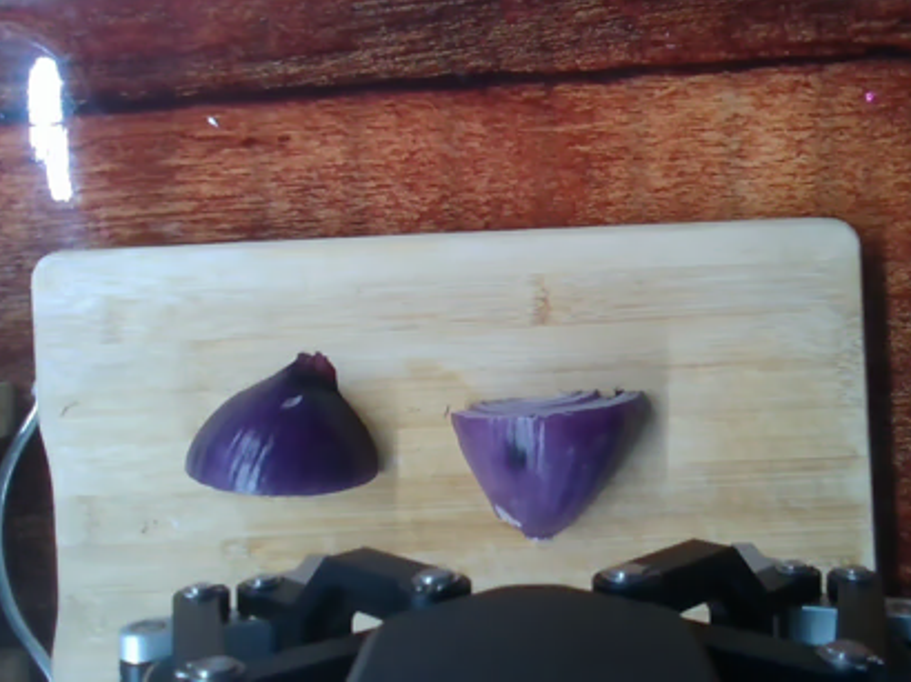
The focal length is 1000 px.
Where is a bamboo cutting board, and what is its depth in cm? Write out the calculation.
Position in the image: (701, 314)
Edge pixels: (52, 466), (865, 426)
Size in the image = √((865 − 52)² + (466 − 426)²) = 814 px
Actual size ≈ 32.9 cm
Distance = focal length × actual size / size in the image = 1000 × 32.9 / 814 = 40.4 cm
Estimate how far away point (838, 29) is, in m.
0.43
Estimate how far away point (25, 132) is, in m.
0.42
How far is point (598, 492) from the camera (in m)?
0.39
